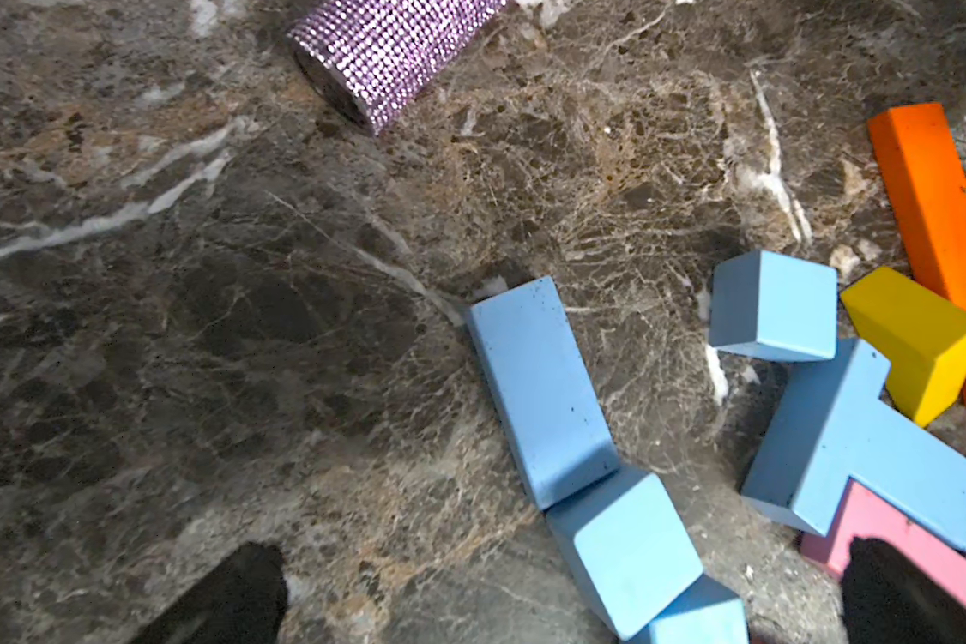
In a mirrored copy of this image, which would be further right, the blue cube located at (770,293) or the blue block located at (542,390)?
the blue block

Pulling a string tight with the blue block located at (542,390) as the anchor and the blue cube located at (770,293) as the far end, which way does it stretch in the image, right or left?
right

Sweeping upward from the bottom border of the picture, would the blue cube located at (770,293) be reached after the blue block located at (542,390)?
yes

